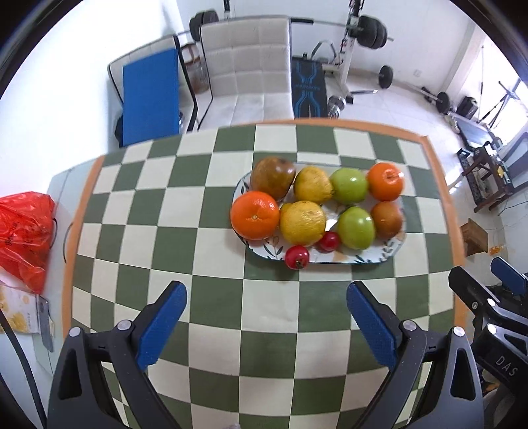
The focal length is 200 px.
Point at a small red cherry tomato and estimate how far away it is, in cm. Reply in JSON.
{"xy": [297, 256], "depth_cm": 24.1}
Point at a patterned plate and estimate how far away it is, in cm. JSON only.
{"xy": [274, 247], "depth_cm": 28.8}
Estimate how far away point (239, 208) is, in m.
0.251
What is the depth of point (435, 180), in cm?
33.0
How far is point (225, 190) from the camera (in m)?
0.340
